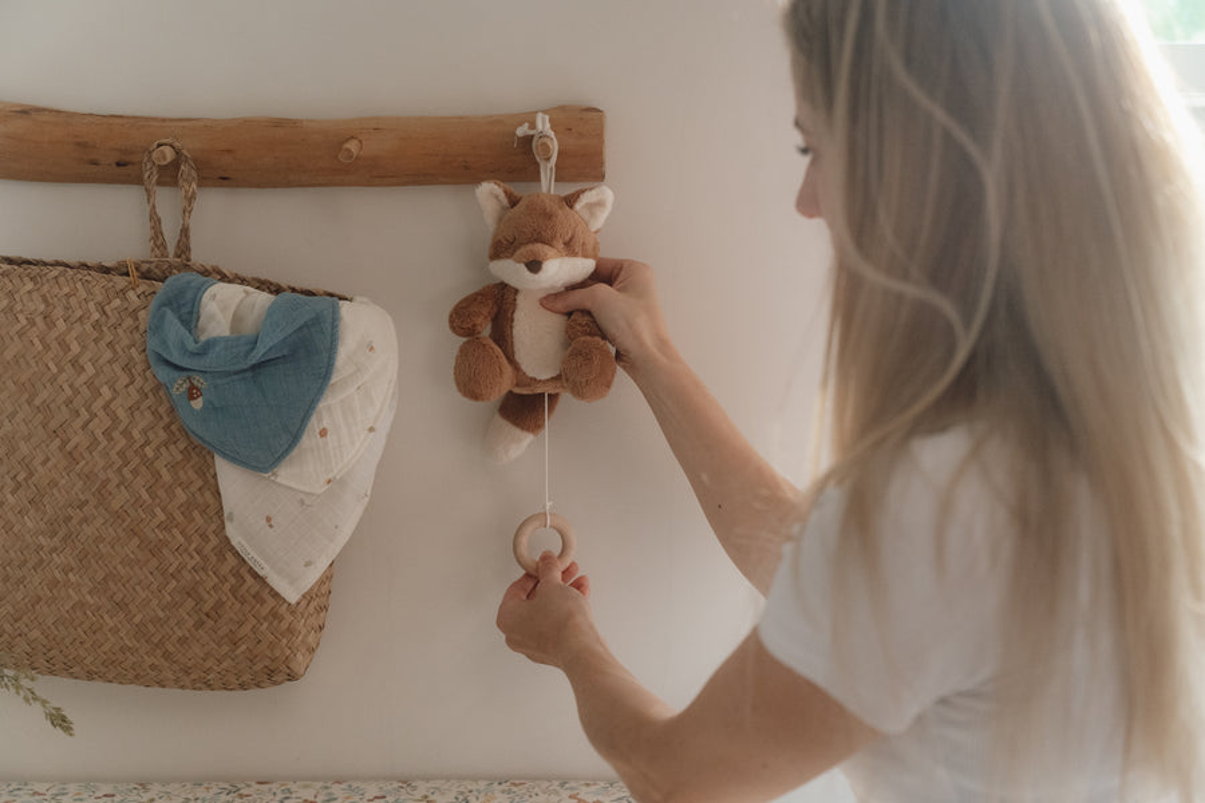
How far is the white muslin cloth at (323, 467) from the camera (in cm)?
94.7
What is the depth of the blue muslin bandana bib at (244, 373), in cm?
92.1
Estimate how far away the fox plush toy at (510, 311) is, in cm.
94.5
